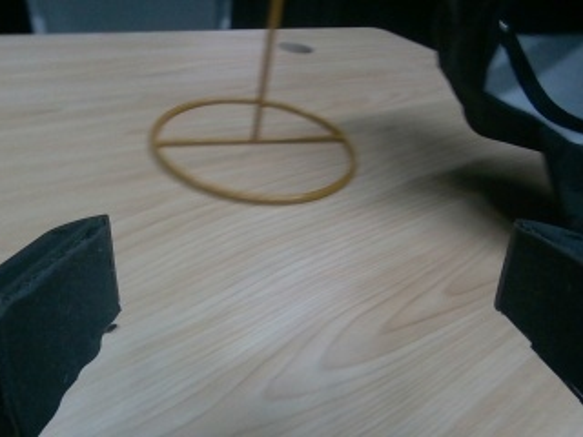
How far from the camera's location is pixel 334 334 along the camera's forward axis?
0.607 ft

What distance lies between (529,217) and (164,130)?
11.11 inches

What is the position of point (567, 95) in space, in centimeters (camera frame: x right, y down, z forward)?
(16.9, -7.6, 25.1)

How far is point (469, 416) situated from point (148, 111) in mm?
305

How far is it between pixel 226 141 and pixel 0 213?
0.16m

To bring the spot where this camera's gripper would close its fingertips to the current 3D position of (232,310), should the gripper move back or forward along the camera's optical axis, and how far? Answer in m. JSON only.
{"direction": "forward", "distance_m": 0.072}

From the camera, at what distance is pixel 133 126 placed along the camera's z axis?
0.995ft

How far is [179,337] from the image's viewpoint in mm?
169

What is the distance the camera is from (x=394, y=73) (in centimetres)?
52.2

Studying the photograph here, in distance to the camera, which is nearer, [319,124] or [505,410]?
[505,410]

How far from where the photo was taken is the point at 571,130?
0.796 feet

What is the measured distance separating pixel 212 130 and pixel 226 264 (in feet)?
0.50

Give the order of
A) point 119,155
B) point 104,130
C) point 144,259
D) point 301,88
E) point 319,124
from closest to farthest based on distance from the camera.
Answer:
point 144,259 < point 119,155 < point 104,130 < point 319,124 < point 301,88

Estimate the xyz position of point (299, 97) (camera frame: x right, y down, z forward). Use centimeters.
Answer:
(0.8, -12.3, 40.4)

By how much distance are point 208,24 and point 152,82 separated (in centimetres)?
162.7

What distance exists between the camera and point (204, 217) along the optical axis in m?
0.23

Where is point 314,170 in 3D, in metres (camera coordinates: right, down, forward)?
(0.016, -0.036, 0.297)

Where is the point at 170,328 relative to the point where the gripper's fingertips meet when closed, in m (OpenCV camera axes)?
(-0.057, 0.041, 0.058)

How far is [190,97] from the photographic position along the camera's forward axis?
36.2 cm

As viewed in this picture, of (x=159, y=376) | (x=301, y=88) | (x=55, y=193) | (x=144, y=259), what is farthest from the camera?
(x=301, y=88)

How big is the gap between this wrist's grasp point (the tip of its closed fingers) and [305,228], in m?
0.13

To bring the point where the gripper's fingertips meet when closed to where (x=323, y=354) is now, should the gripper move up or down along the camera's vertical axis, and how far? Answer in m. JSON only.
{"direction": "down", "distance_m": 0.053}

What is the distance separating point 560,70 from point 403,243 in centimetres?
14.7

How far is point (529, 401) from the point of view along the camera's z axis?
176 millimetres

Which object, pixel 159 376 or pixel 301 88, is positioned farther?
pixel 301 88

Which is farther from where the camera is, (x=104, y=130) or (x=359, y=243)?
(x=104, y=130)

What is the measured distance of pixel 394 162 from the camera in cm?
32.7
